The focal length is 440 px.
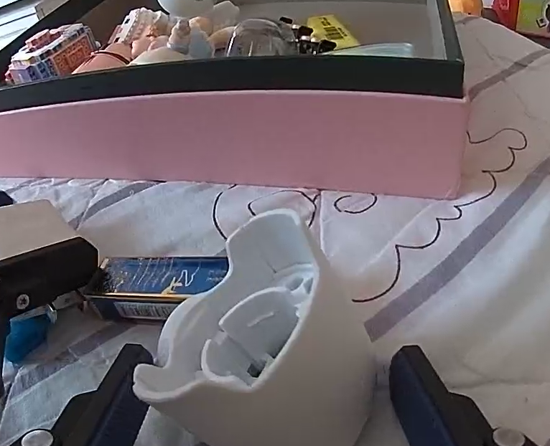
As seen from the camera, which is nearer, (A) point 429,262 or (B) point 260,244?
(B) point 260,244

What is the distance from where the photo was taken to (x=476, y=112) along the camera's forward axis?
0.667 feet

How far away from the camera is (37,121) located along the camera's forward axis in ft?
0.637

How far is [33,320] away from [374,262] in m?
0.128

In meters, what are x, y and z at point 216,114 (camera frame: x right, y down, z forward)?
(-0.023, -0.042, 0.167)

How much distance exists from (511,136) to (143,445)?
0.199 metres

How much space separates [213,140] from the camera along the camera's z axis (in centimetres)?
17.7

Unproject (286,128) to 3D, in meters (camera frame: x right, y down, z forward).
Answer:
(0.004, -0.035, 0.164)

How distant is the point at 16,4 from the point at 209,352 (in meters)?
1.201

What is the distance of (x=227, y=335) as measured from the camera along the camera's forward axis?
10.0 cm

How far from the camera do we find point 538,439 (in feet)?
0.315

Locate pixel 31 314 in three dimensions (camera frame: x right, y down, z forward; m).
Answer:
(-0.090, 0.033, 0.145)

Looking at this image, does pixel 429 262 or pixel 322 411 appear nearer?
pixel 322 411

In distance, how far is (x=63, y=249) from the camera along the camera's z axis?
0.477 ft

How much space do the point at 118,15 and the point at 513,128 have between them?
0.339m

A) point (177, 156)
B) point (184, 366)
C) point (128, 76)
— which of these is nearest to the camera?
point (184, 366)

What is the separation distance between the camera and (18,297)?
12.4 centimetres

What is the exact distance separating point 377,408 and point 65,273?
111 mm

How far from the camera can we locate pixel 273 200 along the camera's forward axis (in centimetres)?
18.0

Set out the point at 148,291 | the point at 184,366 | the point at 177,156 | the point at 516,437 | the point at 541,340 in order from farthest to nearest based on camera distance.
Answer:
the point at 177,156, the point at 148,291, the point at 541,340, the point at 184,366, the point at 516,437

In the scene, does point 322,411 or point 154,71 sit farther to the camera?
point 154,71

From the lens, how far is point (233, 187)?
0.624 ft

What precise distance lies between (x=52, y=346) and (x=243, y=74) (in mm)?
123
